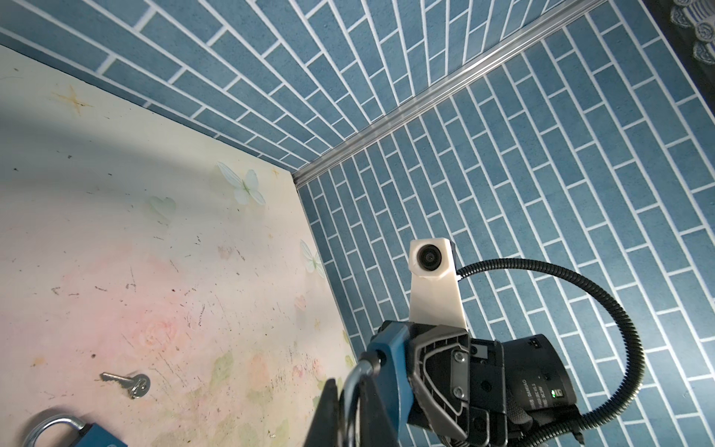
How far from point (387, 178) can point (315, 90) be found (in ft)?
0.978

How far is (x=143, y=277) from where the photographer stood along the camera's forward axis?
0.946ft

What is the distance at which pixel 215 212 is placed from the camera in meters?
0.418

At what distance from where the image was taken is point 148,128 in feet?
1.198

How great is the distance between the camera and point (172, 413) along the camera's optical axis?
0.873ft

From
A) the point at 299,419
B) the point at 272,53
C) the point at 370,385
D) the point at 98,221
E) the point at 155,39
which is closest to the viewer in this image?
the point at 370,385

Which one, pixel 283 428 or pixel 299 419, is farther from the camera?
pixel 299 419

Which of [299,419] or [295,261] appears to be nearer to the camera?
[299,419]

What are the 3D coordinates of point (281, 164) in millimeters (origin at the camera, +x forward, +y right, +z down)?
(674, -180, -200)

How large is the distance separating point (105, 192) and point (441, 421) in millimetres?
389

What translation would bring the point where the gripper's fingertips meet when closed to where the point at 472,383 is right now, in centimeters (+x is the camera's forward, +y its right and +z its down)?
(7.0, 8.3, 3.4)

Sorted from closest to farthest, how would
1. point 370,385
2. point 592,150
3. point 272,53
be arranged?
1. point 370,385
2. point 272,53
3. point 592,150

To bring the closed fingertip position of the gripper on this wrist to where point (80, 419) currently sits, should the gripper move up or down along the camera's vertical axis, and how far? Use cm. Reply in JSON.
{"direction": "down", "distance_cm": 8.3}

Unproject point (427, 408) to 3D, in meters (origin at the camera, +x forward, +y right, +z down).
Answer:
(0.140, 0.045, 0.086)

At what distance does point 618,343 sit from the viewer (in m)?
0.520

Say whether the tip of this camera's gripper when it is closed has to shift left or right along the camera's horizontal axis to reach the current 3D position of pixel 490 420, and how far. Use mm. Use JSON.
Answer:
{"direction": "right", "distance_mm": 92}

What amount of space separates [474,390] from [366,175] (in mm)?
619

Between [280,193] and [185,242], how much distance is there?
0.304 m

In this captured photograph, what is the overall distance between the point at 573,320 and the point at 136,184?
83.0 centimetres

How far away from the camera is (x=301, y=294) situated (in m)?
0.552

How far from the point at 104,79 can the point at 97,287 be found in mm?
257

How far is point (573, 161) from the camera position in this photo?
54.4 centimetres

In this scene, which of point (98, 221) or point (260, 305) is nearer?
point (98, 221)

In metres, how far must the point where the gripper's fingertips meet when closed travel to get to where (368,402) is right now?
0.018

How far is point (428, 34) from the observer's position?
0.455 metres

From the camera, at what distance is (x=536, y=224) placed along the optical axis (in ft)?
1.871

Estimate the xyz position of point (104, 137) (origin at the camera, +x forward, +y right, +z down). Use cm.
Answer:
(30.8, -29.8, -12.3)
